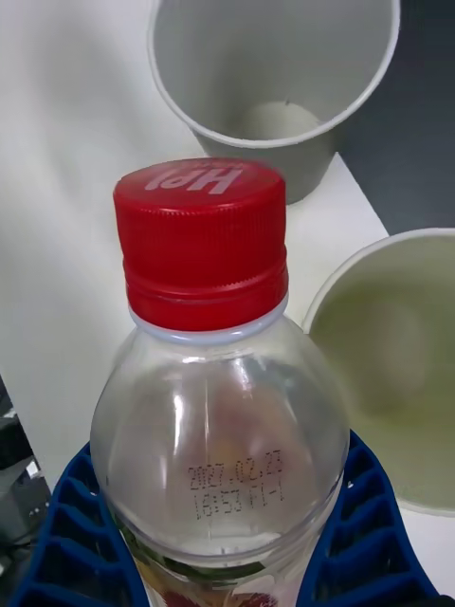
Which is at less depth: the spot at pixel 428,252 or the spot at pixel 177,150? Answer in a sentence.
Of the spot at pixel 428,252 and the spot at pixel 177,150, the camera is closer to the spot at pixel 428,252.
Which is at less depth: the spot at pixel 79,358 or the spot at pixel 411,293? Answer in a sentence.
Of the spot at pixel 79,358 and the spot at pixel 411,293, the camera is closer to the spot at pixel 411,293.
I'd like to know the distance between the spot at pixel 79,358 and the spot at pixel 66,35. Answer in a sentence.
The distance separating the spot at pixel 79,358 and the spot at pixel 66,35 is roughly 53.7 centimetres.
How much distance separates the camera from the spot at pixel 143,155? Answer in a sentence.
The distance between the lens and the spot at pixel 143,155 is 57.4 centimetres.
